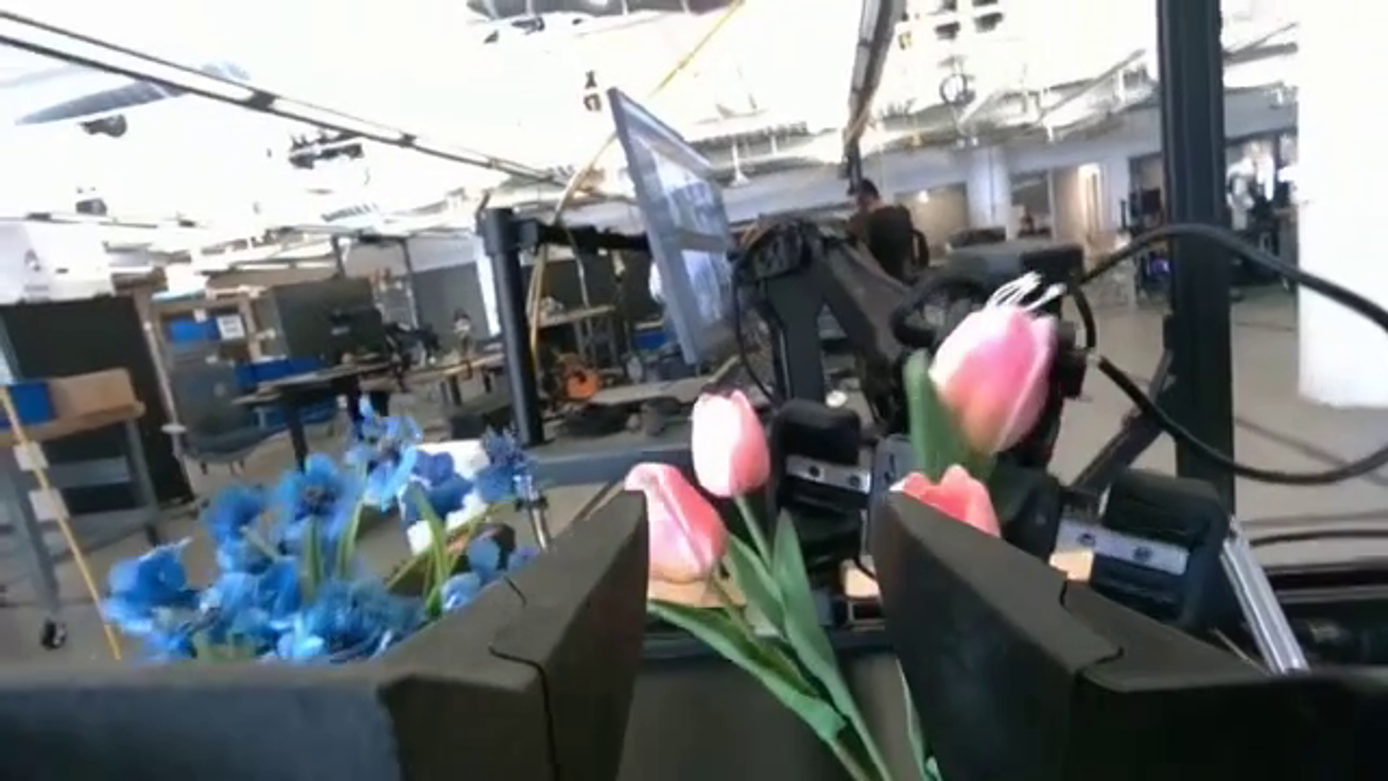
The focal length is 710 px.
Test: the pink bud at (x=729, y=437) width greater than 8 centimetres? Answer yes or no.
No.
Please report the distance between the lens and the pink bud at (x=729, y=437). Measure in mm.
303 millimetres.
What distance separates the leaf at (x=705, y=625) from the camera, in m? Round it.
0.27 metres.
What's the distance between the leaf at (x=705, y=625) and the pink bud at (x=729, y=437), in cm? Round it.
8 centimetres.
